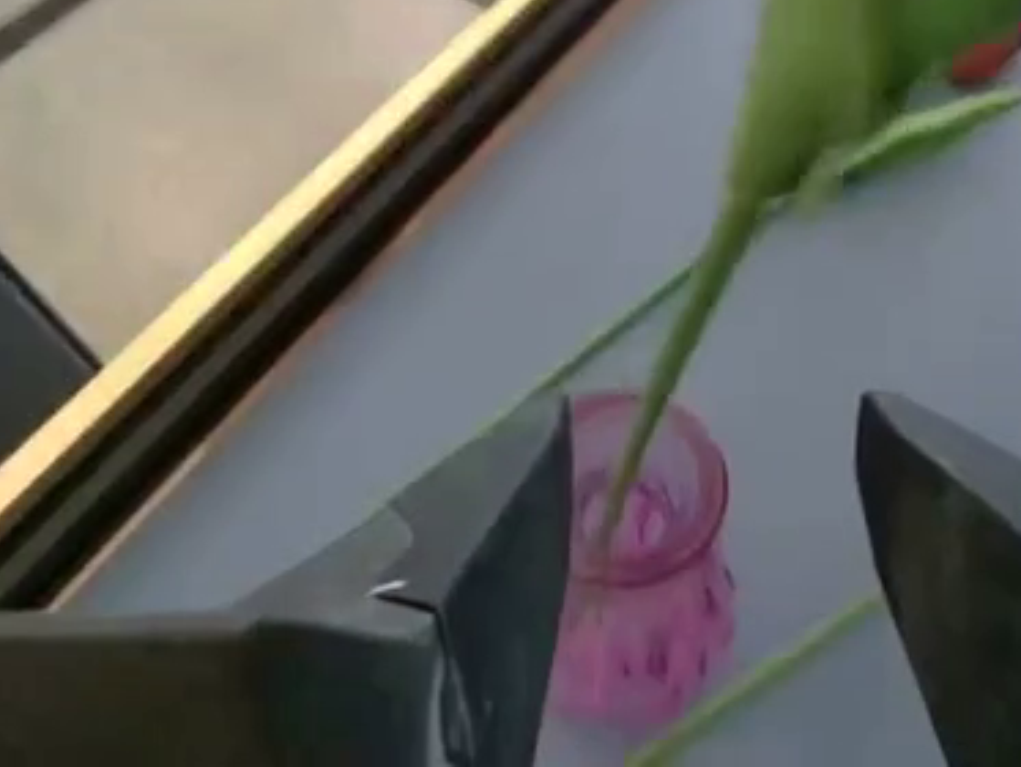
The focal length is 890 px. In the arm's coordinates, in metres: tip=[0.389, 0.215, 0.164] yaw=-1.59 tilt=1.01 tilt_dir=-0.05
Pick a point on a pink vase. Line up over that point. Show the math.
Pink vase: pixel (644, 639)
Going straight down, the gripper lands at: (659, 656)
Gap right in the image ≈ -0.004 m
Gap up in the image ≈ 0.003 m
Image right, in the arm's axes = (cos(yaw), sin(yaw)) = (cos(-1.59), sin(-1.59)) = (-0.019, -1.000)
Image up, in the arm's axes = (-sin(yaw), cos(yaw)) = (1.000, -0.019)
Move = gap right × image right + gap up × image up = -0.004 × (-0.019, -1.000) + 0.003 × (1.000, -0.019) = (0.003, 0.004) m
Target = tip + move = (0.389, 0.215) + (0.003, 0.004) = (0.392, 0.219) m
Distance to move = √(0.003² + 0.004²) = 0.005 m
Already lined up (within 0.02 m)? 0.005 < 0.02, so yes
